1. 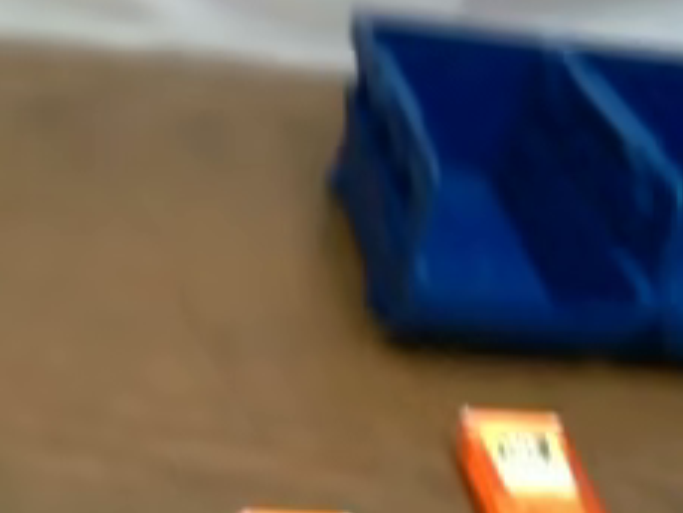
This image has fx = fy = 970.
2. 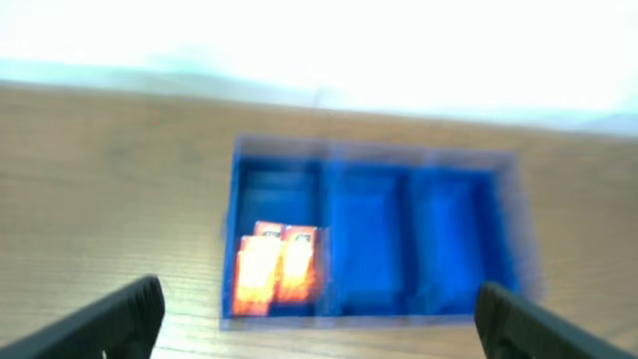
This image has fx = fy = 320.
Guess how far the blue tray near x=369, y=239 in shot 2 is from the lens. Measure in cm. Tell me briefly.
The depth is 42.0 cm.

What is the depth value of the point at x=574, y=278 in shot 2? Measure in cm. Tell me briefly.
The depth is 46.1 cm.

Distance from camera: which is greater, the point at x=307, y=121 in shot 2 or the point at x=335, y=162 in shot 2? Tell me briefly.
The point at x=307, y=121 in shot 2 is farther.

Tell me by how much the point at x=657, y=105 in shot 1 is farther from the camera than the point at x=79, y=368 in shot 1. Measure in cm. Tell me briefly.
18.1 cm, approximately.

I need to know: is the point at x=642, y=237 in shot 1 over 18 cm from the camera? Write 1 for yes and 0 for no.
1

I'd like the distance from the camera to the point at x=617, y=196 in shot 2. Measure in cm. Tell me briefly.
It's 54.4 cm away.

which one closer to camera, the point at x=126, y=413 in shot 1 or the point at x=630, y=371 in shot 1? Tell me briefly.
That would be the point at x=126, y=413 in shot 1.

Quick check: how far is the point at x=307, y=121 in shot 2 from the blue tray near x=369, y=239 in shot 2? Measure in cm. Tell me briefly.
They're about 19.6 cm apart.

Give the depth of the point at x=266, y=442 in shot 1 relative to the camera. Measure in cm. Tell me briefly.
It's 34.2 cm away.

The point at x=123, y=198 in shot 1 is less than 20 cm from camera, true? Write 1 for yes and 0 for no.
0

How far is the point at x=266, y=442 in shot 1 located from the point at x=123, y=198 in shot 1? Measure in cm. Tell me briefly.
I'd say 16.6 cm.

